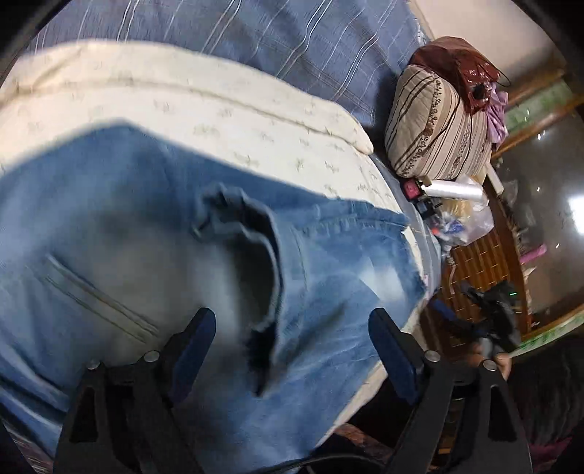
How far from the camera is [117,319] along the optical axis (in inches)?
3.13

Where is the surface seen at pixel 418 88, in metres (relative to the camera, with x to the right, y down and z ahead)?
(0.303, -0.382, 0.357)

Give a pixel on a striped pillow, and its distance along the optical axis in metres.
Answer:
[438,128], 0.399 metres

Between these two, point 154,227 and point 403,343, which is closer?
point 403,343

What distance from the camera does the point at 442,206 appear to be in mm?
570

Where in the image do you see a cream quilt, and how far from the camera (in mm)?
[204, 109], 162 mm

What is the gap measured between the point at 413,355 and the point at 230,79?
297 millimetres

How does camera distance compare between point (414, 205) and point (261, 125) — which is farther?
point (414, 205)

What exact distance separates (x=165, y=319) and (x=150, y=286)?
0.060ft

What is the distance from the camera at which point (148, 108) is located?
12.8 cm

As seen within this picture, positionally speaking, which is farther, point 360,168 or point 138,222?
point 360,168

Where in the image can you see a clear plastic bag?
(464,215)

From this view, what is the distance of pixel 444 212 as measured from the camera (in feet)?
1.85

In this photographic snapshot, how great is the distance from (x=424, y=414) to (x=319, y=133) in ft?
1.03

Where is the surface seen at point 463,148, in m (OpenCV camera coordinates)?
(0.554, -0.326, 0.499)

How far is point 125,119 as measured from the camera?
112mm

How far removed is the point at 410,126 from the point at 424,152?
0.254ft

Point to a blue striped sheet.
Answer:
(277, 40)

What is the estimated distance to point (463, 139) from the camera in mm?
467

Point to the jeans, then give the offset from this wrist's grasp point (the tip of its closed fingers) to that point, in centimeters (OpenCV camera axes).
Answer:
(153,233), offset (-7.4, -4.3, -2.5)

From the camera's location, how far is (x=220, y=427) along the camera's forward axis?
0.09 metres

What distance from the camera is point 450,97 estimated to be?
339 mm
